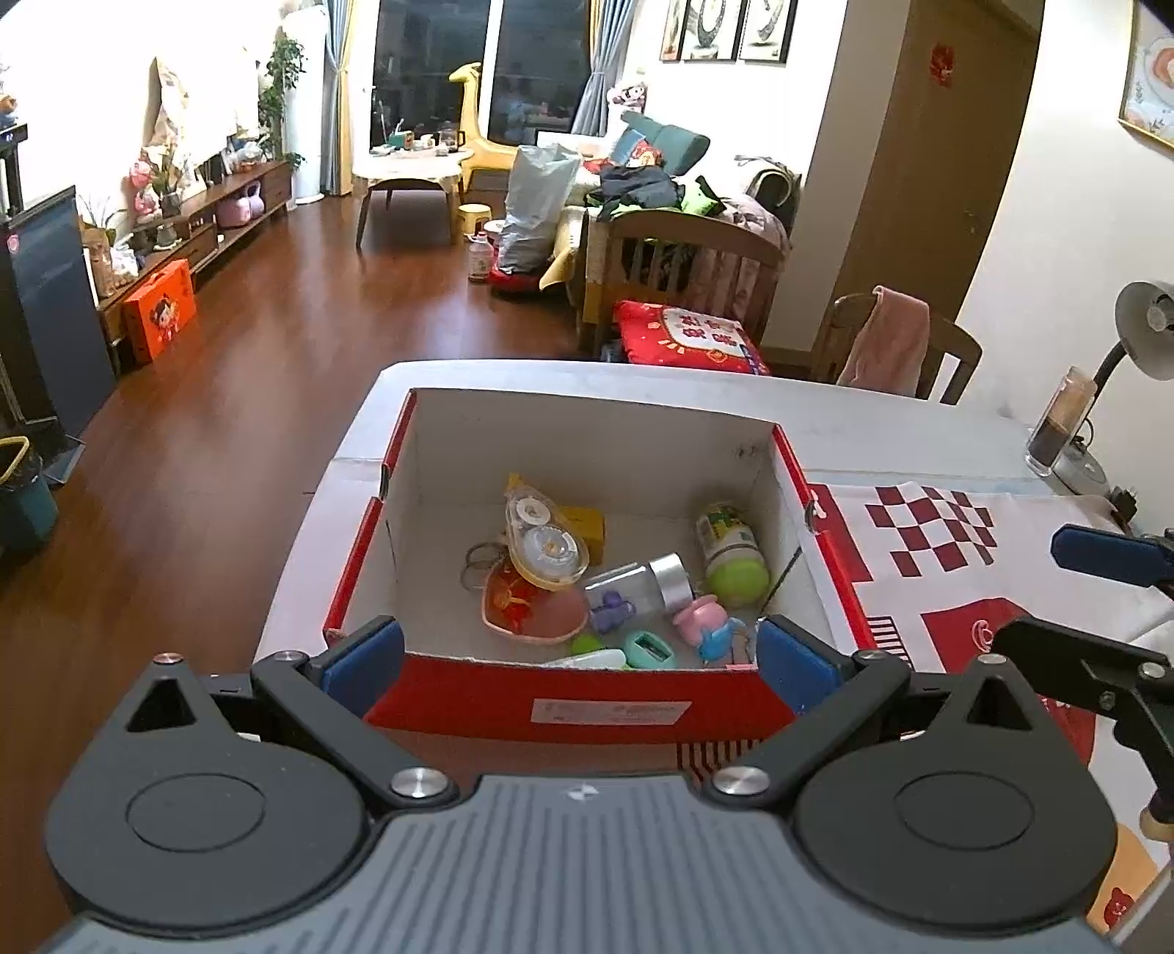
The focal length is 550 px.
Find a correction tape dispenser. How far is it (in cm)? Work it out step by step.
Location: (546, 539)
Opposite edges: (505, 497), (572, 584)
Size in the image = √((572 - 505)² + (584 - 497)²) = 110 px
Actual size ≈ 7.4 cm
Depth = focal length · actual size / size in the image = 550 · 7.4 / 110 = 37.0 cm
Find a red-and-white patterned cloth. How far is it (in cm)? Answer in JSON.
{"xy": [954, 544], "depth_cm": 47.9}
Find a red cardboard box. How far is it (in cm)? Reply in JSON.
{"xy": [588, 705], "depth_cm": 26.4}
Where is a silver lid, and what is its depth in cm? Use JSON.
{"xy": [671, 583], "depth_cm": 35.2}
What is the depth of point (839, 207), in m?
1.901
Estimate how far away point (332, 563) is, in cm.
38.9
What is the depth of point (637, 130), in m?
3.272
